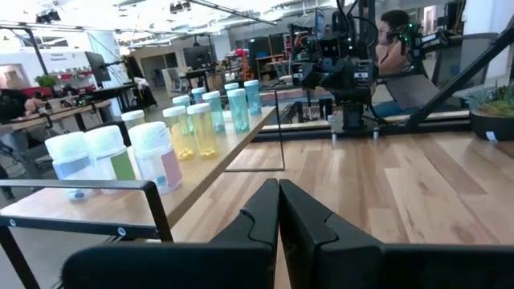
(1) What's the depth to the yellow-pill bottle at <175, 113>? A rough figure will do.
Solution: 12in
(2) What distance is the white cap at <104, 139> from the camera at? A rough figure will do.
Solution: 10in
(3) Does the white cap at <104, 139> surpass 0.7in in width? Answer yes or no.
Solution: Yes
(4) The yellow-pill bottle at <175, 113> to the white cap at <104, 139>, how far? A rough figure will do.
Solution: 3in
